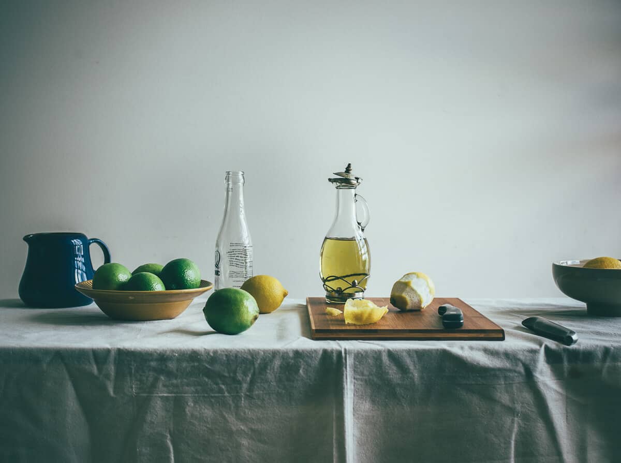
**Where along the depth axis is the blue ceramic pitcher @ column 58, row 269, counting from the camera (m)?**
~0.892 m

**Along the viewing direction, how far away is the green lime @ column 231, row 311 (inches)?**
~29.4 in

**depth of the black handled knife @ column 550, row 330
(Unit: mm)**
~737 mm

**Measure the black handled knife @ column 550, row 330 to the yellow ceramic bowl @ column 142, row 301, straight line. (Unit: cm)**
~48.4 cm

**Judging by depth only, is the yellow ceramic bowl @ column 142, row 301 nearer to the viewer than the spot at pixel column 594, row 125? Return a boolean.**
true

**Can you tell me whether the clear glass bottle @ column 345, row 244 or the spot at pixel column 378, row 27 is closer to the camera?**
the clear glass bottle @ column 345, row 244

